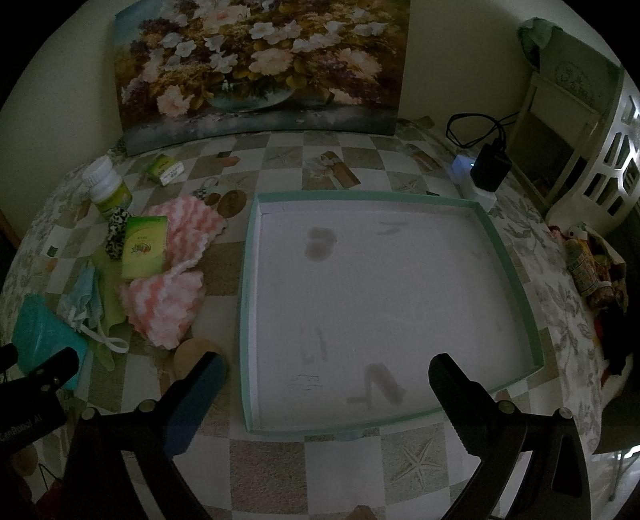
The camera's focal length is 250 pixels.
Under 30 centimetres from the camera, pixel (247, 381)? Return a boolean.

True

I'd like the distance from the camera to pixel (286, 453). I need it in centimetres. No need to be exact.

The distance between the lens and pixel (286, 453) is 15 centimetres.

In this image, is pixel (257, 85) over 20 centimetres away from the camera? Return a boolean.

True

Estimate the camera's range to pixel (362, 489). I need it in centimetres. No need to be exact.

The range from the camera to pixel (362, 489) is 14 centimetres.

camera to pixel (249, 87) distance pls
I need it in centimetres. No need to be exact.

The depth of pixel (249, 87) is 32 centimetres.

